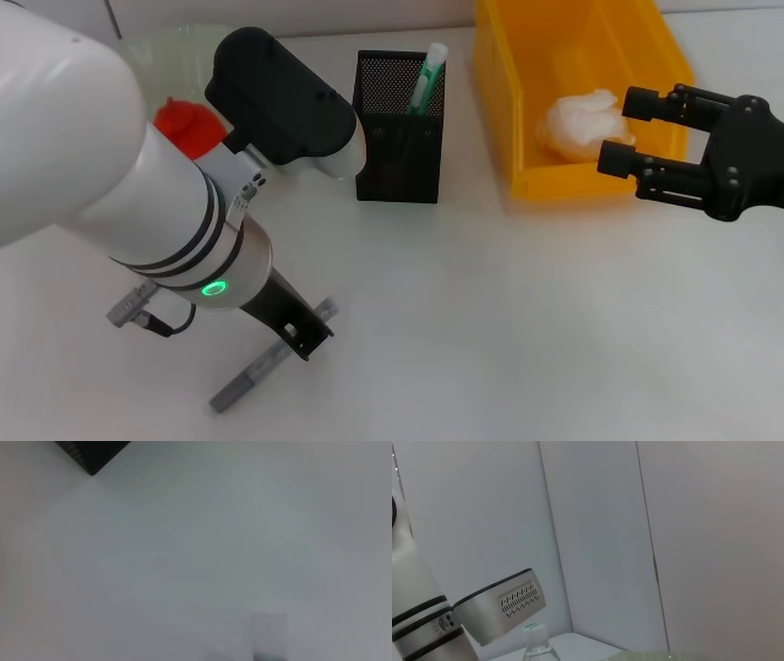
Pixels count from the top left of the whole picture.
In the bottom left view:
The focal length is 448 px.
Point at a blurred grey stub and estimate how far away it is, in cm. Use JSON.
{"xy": [269, 649], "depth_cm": 20.8}
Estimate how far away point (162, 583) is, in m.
0.221
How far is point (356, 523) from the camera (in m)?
0.227
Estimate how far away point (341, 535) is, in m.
0.225
